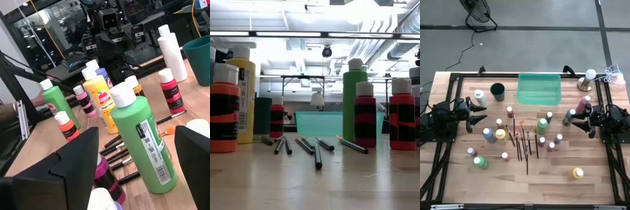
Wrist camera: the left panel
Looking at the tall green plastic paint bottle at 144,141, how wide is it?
Just about 42 millimetres.
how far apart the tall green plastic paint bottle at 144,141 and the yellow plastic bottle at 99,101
That's roughly 216 millimetres.
